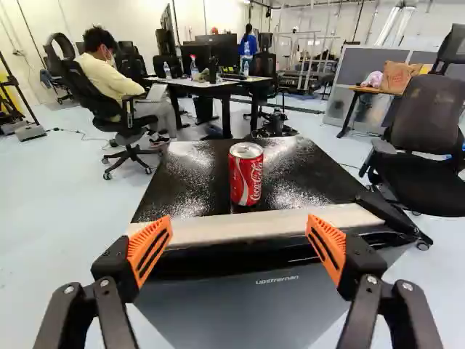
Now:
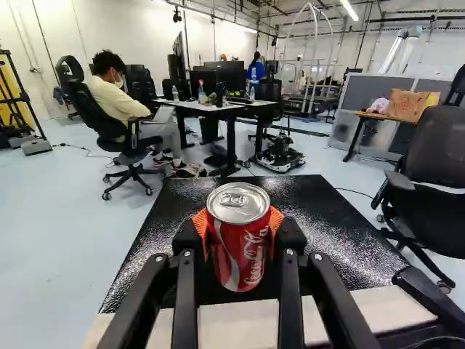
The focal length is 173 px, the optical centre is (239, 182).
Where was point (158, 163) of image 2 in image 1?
[154, 144]
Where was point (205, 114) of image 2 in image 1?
[198, 91]
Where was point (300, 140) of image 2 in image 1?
[295, 118]
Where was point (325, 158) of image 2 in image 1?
[320, 134]
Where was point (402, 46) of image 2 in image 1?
[399, 16]
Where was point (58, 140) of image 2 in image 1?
[51, 125]
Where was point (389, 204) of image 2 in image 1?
[375, 171]
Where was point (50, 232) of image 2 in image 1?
[57, 210]
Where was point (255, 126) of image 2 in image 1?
[250, 105]
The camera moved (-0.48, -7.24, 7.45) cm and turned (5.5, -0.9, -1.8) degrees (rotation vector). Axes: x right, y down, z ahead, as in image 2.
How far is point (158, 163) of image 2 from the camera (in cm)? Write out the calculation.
Same point in image 1: (154, 144)
Lens distortion: small
Corrected for the turn = (154, 144) rotated by (-5.5, 0.9, 1.8) degrees = (160, 159)
Disparity in y = 159 - 163 = -4 px, too small to triangulate
Estimated depth ≈ 228.8 cm
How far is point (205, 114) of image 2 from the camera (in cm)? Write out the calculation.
Same point in image 1: (198, 91)
Lens distortion: small
Corrected for the turn = (198, 91) rotated by (-5.5, 0.9, 1.8) degrees = (205, 110)
Disparity in y = 110 - 114 = -4 px, too small to triangulate
Estimated depth ≈ 167.7 cm
